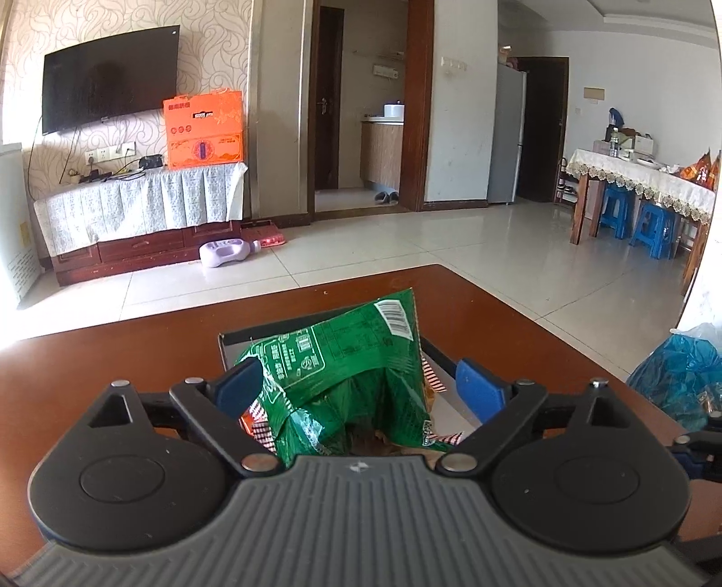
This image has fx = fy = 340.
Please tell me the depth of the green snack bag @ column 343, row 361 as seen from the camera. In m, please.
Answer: Looking through the camera, the green snack bag @ column 343, row 361 is about 0.150 metres away.
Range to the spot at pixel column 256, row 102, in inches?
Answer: In camera coordinates, the spot at pixel column 256, row 102 has a depth of 71.4 inches.
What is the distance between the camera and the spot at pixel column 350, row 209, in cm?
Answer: The distance between the lens and the spot at pixel column 350, row 209 is 272.2 centimetres.
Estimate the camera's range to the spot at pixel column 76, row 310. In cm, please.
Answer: From the viewpoint of this photo, the spot at pixel column 76, row 310 is 113.3 centimetres away.
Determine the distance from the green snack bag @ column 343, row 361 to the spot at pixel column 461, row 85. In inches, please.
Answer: Between the green snack bag @ column 343, row 361 and the spot at pixel column 461, row 85, the distance is 117.4 inches.
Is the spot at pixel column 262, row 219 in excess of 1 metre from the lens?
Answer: yes
